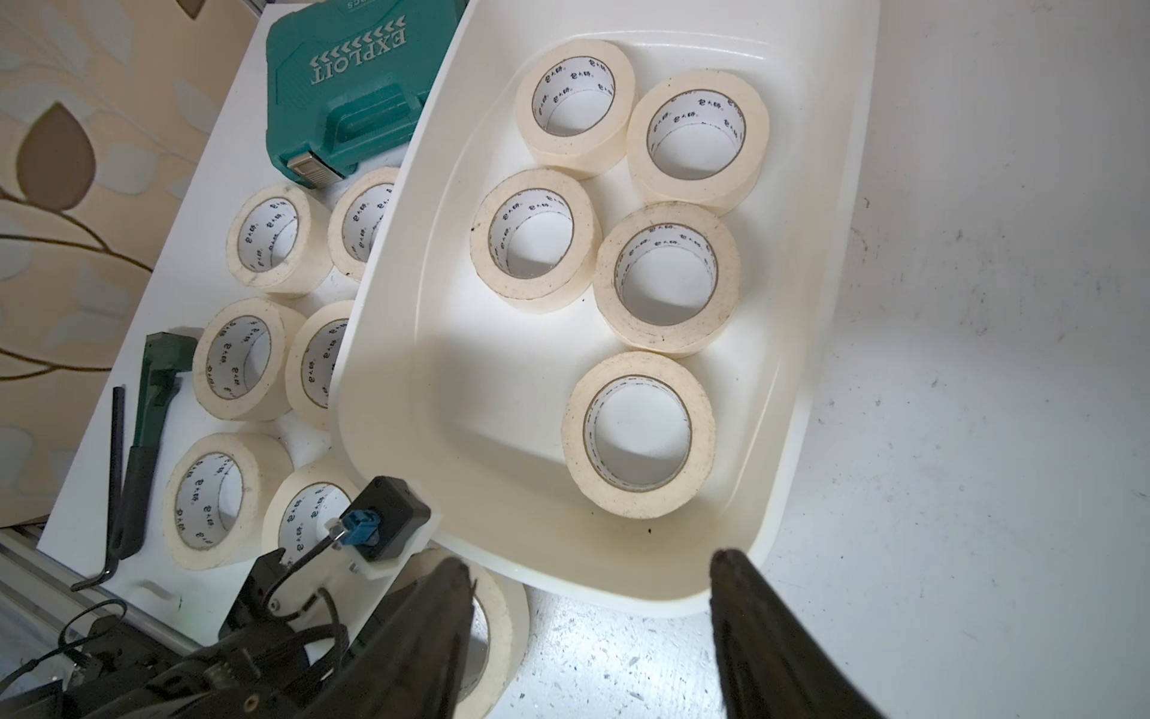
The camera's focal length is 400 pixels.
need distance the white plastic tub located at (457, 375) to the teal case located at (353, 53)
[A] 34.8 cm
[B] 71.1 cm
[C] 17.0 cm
A

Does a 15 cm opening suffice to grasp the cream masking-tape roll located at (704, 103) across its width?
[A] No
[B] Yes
B

